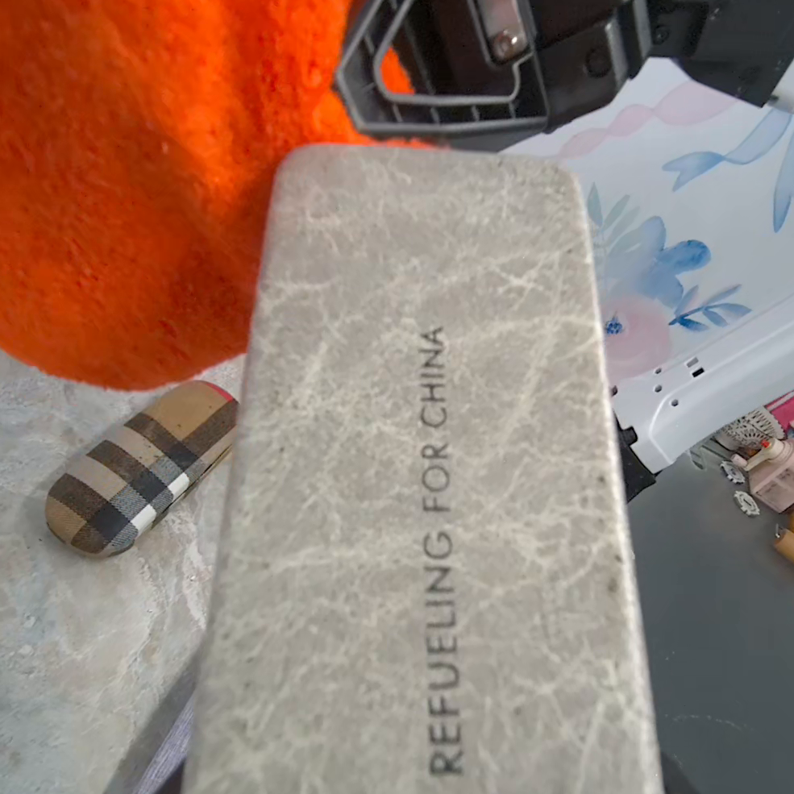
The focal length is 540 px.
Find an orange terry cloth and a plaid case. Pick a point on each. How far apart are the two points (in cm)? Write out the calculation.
Orange terry cloth: at (32, 122), depth: about 12.0 cm
Plaid case: at (118, 488), depth: about 35.7 cm
Difference in the image plane: about 14.9 cm
Depth difference = 35.7 - 12.0 = 23.7 cm
Straight-line distance = sqrt(difference in the image plane^2 + depth difference^2) = sqrt(14.9^2 + 23.7^2) = 28.0 cm
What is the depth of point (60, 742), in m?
0.29
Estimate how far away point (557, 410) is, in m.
0.10
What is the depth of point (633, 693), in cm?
7.4
